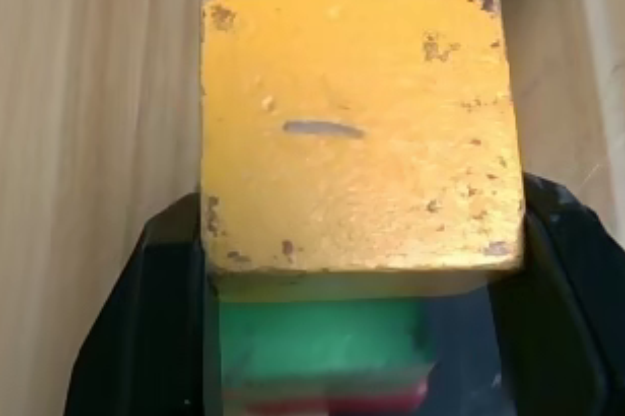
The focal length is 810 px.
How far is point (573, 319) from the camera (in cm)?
9.0
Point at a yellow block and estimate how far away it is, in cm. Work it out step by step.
Location: (360, 163)
Edges: (203, 147), (515, 136)
Size in the image = sqrt((515 - 203)^2 + (147 - 136)^2) = 312 px
Actual size: about 4.3 cm
Distance = focal length * actual size / size in the image = 810 * 4.3 / 312 = 11.2 cm
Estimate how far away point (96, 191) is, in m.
0.236
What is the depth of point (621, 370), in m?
0.083
